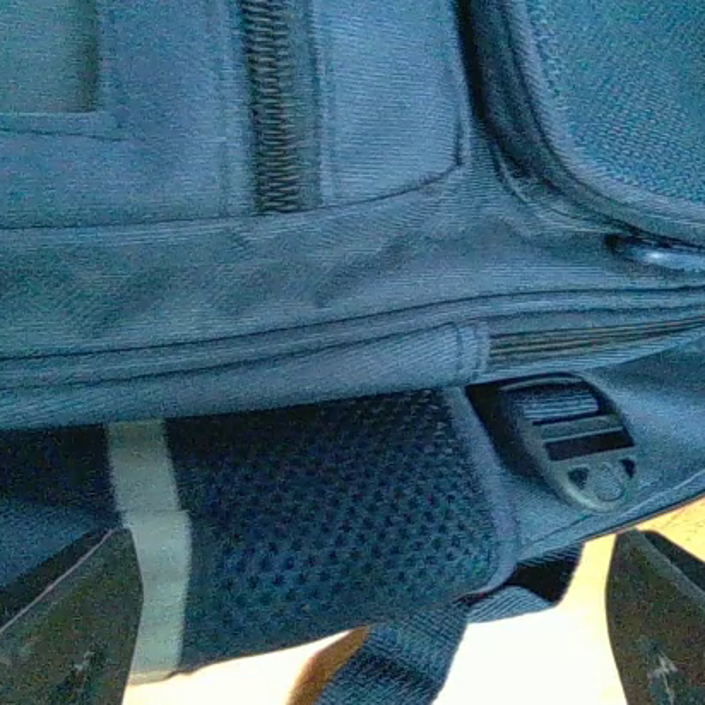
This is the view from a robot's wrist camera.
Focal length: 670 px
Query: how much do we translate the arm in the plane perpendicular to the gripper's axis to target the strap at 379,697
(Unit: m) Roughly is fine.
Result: 0.00 right and 0.09 down
